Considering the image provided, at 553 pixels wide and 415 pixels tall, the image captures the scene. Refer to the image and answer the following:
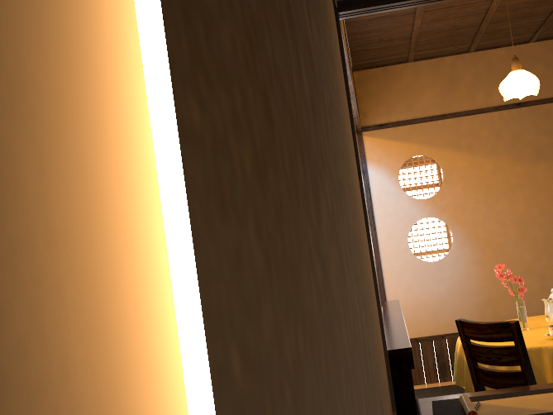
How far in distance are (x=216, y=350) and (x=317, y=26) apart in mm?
1133

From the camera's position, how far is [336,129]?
148 cm

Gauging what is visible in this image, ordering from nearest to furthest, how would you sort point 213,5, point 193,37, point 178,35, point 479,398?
point 178,35 → point 193,37 → point 213,5 → point 479,398

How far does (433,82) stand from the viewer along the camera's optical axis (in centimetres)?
690

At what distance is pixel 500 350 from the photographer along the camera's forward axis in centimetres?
365

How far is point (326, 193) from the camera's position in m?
0.91

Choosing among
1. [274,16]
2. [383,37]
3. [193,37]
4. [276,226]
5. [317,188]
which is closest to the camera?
[193,37]

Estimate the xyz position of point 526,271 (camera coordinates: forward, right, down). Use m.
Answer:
(6.73, 2.32, 0.60)

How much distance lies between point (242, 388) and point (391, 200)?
6.74 m

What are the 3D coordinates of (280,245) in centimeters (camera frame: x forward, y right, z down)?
(44, 0, 2)

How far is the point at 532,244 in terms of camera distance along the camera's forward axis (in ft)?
22.1

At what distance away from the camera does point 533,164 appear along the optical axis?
675 cm

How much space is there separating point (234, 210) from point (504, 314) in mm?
6856

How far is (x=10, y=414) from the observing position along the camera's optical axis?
0.23 meters

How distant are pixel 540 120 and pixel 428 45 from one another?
4.36 feet

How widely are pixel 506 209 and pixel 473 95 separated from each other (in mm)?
1120

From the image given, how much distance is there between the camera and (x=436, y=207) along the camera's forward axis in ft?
22.5

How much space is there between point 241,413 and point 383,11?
3.11m

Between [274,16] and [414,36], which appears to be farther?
[414,36]

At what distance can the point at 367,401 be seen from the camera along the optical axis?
3.80 ft

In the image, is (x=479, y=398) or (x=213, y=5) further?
(x=479, y=398)

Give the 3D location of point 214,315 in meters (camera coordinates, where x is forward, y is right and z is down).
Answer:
(0.25, -0.02, 0.04)

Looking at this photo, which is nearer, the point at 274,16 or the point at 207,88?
the point at 207,88
